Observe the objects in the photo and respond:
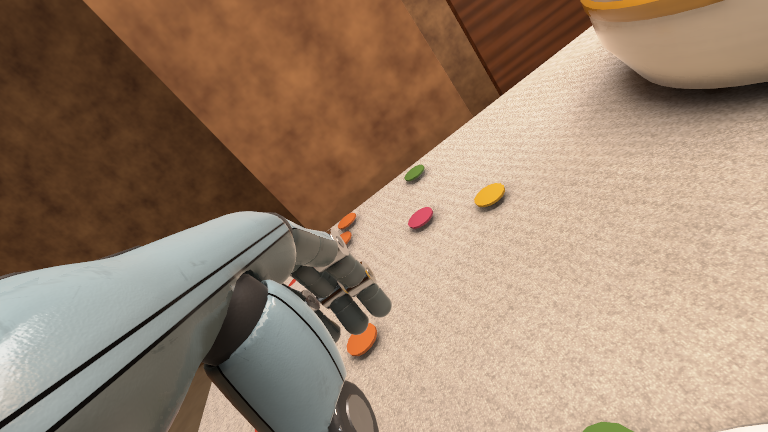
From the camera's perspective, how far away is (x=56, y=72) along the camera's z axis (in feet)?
6.211

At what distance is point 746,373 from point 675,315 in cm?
6.1

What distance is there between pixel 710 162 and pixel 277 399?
19.49 inches

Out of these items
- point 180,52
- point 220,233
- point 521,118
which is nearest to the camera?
point 220,233

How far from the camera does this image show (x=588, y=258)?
1.376 feet

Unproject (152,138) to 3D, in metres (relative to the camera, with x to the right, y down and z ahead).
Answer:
(-1.223, -0.409, 2.082)

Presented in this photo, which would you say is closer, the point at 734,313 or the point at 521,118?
the point at 734,313

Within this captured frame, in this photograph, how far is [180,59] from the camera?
0.808 metres

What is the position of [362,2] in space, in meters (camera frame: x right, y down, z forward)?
(-0.045, -0.448, 0.827)

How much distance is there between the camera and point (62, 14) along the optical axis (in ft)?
5.941

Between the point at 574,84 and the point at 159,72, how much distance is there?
815 mm

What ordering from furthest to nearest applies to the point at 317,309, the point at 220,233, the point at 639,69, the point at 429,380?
1. the point at 639,69
2. the point at 429,380
3. the point at 317,309
4. the point at 220,233

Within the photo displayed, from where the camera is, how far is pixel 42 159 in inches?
79.83

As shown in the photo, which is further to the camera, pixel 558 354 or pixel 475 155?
pixel 475 155

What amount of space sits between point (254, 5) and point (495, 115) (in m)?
0.540

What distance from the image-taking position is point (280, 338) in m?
0.100

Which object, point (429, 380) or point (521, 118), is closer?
point (429, 380)

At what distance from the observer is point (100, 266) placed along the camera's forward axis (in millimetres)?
72

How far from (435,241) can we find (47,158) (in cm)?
232.1

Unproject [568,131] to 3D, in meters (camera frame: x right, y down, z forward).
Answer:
(0.289, -0.132, 0.617)

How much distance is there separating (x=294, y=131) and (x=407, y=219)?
0.363 m

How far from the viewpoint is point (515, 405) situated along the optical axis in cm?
35.2

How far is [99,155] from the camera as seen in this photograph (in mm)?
2068
